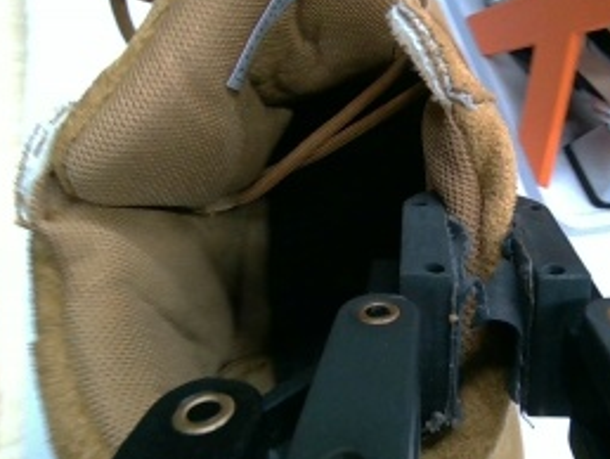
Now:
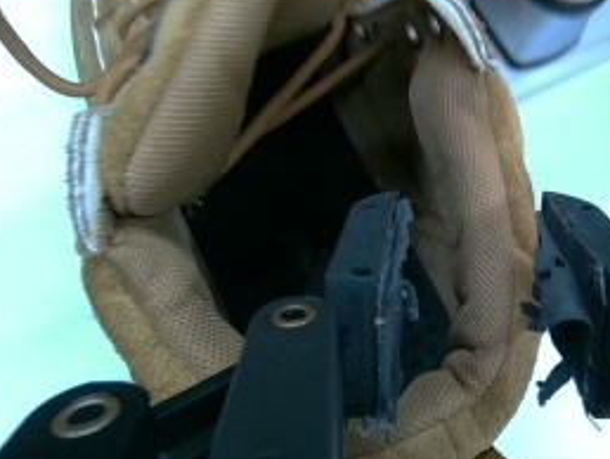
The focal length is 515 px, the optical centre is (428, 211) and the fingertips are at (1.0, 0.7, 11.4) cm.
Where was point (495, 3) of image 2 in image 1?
[590, 146]
